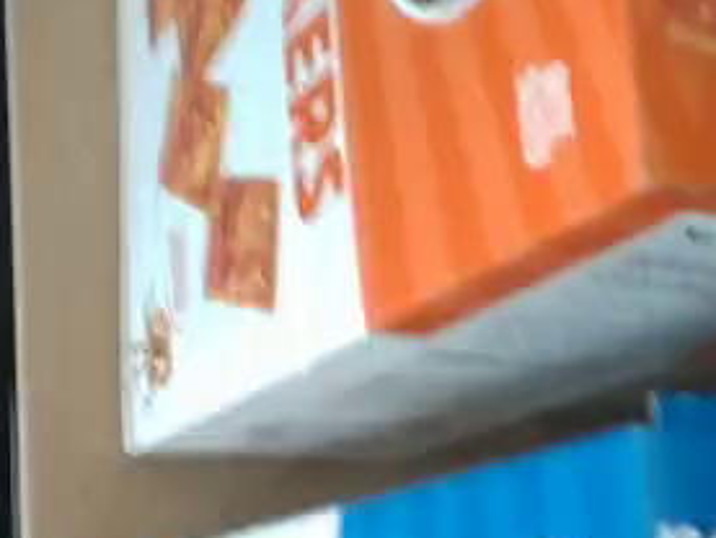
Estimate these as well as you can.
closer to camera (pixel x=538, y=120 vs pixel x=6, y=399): Pixel x=538, y=120.
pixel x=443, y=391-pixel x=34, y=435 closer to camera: Pixel x=443, y=391.
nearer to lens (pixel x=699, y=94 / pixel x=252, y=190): Pixel x=699, y=94.
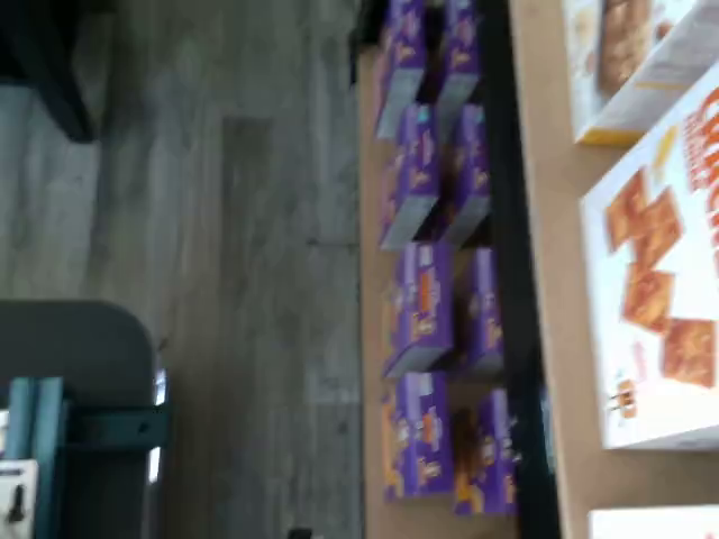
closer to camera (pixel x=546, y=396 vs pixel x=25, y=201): Pixel x=546, y=396.
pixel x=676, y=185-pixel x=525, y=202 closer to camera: Pixel x=676, y=185.
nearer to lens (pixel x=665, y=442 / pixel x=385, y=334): Pixel x=665, y=442.
